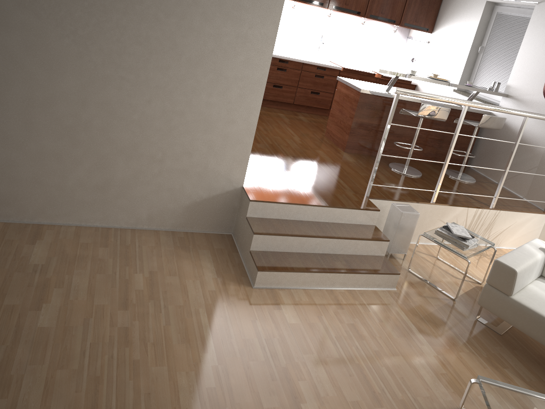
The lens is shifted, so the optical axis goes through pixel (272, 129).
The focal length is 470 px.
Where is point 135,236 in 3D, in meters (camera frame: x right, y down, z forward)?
(-1.07, 0.83, 3.66)

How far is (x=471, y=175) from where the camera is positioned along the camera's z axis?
5892 millimetres

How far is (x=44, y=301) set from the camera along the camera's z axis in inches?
109

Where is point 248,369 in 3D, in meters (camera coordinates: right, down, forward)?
(-0.13, 1.34, 2.61)

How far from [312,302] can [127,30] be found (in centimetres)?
233

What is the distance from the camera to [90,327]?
2649mm

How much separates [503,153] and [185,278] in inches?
171

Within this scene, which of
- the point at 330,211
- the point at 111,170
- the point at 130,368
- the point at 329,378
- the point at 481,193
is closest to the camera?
the point at 130,368

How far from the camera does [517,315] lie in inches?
128

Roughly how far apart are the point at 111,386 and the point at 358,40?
6473 millimetres

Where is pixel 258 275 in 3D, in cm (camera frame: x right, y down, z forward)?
(-10, 104, 333)

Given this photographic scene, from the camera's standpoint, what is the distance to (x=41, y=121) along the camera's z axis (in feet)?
10.8

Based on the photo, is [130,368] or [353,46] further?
[353,46]

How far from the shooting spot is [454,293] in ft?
12.8

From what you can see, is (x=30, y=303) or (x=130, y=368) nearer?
(x=130, y=368)

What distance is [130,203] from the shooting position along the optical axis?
145 inches

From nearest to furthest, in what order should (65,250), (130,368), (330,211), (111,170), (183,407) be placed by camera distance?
(183,407), (130,368), (65,250), (111,170), (330,211)

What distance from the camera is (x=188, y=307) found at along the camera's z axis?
3.00 m

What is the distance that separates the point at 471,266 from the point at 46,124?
12.9 ft

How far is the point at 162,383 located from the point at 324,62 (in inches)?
220

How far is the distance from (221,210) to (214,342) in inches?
51.7

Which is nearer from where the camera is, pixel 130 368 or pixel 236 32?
pixel 130 368

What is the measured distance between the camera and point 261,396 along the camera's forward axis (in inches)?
96.6
